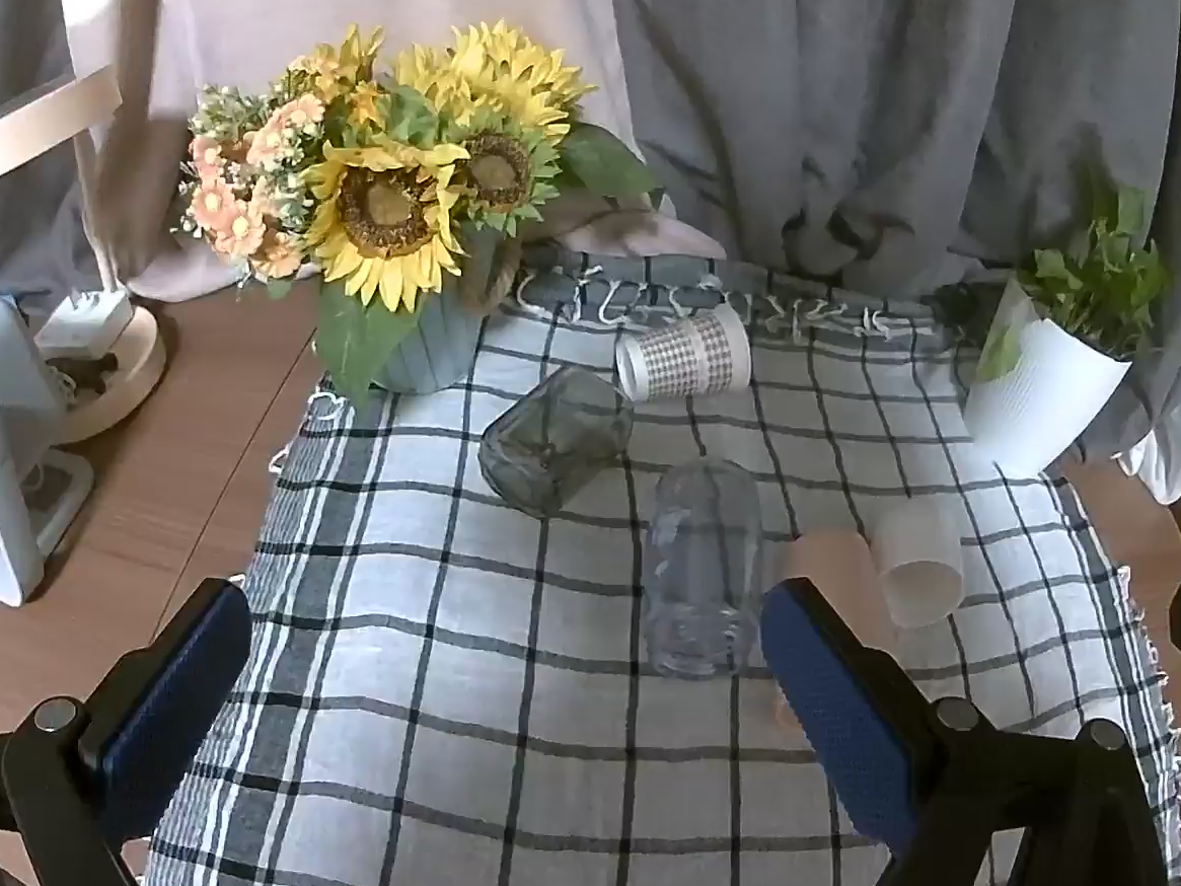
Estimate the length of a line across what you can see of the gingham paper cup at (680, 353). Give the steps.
True span ≈ 5.7 cm
Edge pixels: (673, 323), (691, 395)
Apparent span = sqrt((691 - 673)^2 + (395 - 323)^2) = 74 px
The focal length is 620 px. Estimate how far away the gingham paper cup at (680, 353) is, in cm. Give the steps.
Depth = focal length * true span / apparent span = 620 * 5.7 / 74 = 47.8 cm
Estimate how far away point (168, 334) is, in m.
0.571
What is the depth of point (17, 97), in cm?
40.7
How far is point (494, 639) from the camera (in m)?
0.344
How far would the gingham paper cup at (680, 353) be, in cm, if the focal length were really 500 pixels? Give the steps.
Depth = focal length * true span / apparent span = 500 * 5.7 / 74 = 38.5 cm
